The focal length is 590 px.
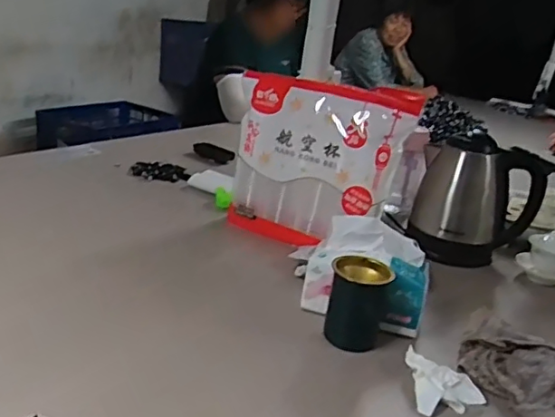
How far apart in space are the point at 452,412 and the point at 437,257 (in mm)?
448

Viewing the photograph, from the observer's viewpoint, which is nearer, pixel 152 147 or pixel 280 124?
pixel 280 124

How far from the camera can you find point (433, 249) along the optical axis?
106.8 cm

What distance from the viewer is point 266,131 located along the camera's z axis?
1013 mm

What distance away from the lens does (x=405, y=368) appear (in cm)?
70.2

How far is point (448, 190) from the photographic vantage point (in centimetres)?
105.2

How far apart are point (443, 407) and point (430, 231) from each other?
0.447 m

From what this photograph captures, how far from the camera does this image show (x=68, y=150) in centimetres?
134.8

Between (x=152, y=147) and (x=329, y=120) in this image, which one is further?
(x=152, y=147)

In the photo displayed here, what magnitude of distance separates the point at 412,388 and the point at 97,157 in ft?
3.001

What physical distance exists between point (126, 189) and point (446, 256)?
2.159ft

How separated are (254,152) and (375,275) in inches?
14.69

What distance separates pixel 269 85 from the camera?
1.016 m

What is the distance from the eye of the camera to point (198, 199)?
1.168m

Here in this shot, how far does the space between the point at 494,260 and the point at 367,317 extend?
41.3 centimetres

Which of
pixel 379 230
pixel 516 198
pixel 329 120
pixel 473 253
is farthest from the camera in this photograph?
pixel 516 198

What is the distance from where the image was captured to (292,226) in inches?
40.49

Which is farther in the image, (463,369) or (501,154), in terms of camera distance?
(501,154)

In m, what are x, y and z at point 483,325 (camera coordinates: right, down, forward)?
(0.266, 0.151, 0.765)

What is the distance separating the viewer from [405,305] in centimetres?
76.3

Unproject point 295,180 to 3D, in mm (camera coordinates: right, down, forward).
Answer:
(31, -47, 1004)

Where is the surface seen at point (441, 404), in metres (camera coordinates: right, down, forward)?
(0.180, 0.216, 0.651)

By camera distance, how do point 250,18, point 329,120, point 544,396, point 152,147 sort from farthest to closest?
1. point 250,18
2. point 152,147
3. point 329,120
4. point 544,396
